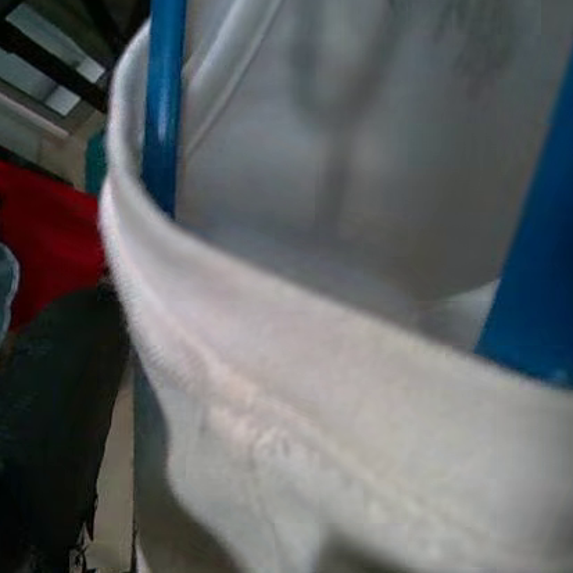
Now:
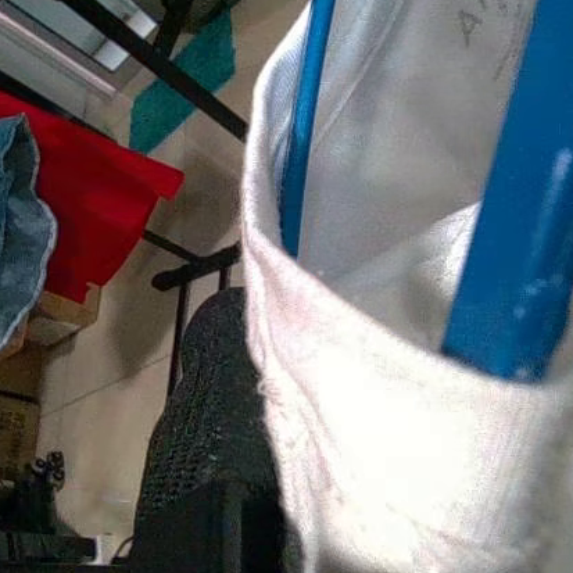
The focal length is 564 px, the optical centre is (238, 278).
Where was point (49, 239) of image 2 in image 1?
[12, 281]
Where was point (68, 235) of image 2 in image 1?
[31, 275]
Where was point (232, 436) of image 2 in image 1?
moved
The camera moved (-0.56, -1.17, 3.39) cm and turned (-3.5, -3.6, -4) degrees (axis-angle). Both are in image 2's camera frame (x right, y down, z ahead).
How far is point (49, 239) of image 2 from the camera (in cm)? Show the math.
In image 1: (12, 281)
Lens distortion: small
Corrected for the turn = (12, 281) rotated by (3.5, 3.6, 4) degrees = (53, 233)
Parallax in y = 233 - 239 = -6 px, too small to triangulate
Estimated depth ≈ 91.1 cm
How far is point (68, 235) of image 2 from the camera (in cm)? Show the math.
In image 1: (31, 275)
Lens distortion: small
Corrected for the turn = (31, 275) rotated by (3.5, 3.6, 4) degrees = (72, 228)
Parallax in y = 228 - 235 = -7 px, too small to triangulate
Estimated depth ≈ 102.4 cm
